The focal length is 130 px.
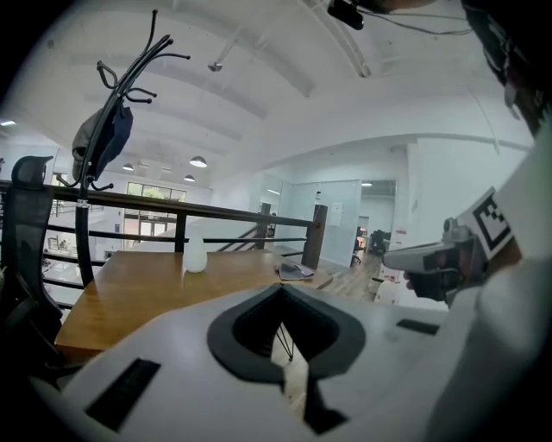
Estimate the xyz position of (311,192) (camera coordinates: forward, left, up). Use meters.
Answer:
(4.341, -1.179, 0.986)

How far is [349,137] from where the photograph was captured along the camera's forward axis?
150.7 centimetres

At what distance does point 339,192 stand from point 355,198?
0.533 metres

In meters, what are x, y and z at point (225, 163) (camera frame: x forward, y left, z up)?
(4.955, 2.164, 2.381)

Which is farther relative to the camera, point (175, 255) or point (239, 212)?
point (239, 212)

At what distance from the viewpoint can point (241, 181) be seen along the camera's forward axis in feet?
13.464

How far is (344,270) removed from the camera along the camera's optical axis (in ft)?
9.579

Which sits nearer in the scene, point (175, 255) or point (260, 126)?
point (175, 255)

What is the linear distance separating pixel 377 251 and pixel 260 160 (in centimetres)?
573.7

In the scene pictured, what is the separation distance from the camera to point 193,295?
1.138 ft

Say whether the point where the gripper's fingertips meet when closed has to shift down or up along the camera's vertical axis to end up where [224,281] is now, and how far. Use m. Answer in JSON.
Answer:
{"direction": "down", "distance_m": 0.197}

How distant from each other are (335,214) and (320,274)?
335.2cm

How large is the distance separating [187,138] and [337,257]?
6.551 metres

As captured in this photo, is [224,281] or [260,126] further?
[260,126]

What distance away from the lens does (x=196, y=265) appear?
47.9 cm

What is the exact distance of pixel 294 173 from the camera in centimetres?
480.6

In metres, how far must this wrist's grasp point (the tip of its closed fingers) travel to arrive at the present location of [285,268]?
0.587

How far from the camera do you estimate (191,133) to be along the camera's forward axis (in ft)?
11.733

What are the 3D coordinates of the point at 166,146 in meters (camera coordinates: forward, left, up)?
(4.004, 4.663, 3.116)

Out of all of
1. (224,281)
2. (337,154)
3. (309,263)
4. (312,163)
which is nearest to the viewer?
(224,281)

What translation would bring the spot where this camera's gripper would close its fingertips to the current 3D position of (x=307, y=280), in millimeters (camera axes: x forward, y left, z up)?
(488, -139, -244)

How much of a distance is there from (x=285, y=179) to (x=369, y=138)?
3599 mm

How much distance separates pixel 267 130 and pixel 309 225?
2824 millimetres

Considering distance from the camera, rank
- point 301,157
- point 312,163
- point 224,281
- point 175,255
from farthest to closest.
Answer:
point 312,163
point 301,157
point 175,255
point 224,281

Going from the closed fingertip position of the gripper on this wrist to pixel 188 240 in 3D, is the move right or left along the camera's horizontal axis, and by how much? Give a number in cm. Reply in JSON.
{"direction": "left", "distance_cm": 60.2}

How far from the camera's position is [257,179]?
3904 mm

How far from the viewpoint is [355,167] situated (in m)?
3.197
